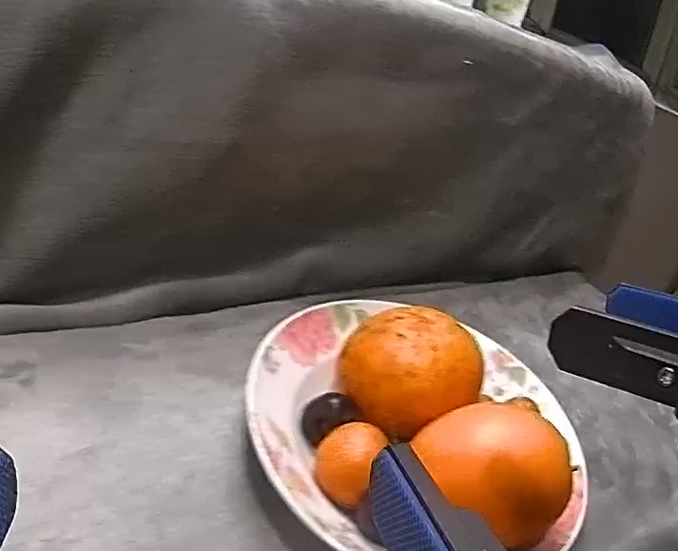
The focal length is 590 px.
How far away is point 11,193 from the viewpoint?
0.817 feet

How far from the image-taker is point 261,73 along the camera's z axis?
0.269 metres

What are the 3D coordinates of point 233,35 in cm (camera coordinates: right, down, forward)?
(-4.5, -11.2, 25.3)

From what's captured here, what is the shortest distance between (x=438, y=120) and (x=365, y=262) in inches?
4.25

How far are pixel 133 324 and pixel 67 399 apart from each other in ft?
0.225

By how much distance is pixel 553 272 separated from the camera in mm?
525

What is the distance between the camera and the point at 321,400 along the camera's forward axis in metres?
0.266

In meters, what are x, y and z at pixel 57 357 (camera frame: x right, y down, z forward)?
(-0.139, 0.041, 0.264)

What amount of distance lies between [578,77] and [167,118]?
1.039ft

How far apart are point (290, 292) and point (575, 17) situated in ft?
4.977

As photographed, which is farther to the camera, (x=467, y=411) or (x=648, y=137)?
(x=648, y=137)

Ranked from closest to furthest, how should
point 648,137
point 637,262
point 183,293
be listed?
point 183,293 < point 648,137 < point 637,262

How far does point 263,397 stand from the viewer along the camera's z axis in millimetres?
253

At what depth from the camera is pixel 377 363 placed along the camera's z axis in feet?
0.858

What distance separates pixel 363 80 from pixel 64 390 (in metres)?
0.225

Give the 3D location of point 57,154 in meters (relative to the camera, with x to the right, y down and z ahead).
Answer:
(-0.131, -0.059, 0.250)

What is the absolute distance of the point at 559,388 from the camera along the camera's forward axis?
1.244 ft

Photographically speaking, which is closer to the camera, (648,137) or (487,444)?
(487,444)

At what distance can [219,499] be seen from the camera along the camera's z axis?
0.231 m

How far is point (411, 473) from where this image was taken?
0.358 ft

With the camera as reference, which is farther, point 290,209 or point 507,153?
point 507,153

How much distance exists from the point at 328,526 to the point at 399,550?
11.1cm

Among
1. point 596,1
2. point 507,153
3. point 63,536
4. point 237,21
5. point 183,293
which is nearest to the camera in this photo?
point 63,536
